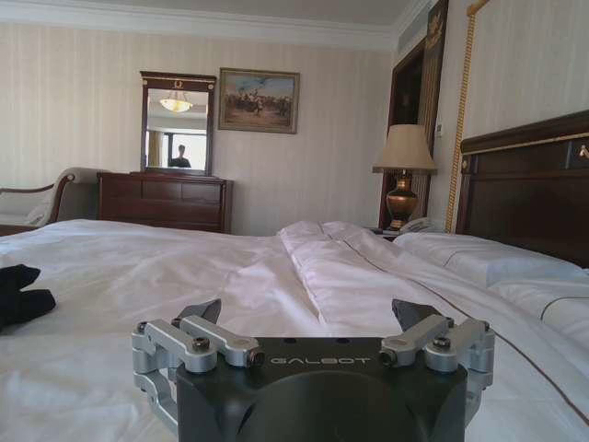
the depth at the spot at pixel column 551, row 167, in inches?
Depth: 52.8 in.
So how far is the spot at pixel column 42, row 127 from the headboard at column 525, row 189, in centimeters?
Approximately 408.7 cm.
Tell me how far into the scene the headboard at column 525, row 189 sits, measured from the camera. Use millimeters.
I'd say 1492 mm.
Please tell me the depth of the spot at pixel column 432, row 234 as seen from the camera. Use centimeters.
It's roughly 168.8 cm from the lens.
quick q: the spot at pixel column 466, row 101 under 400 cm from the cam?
yes
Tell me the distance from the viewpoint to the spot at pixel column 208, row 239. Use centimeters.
Estimated at 150.8 cm.
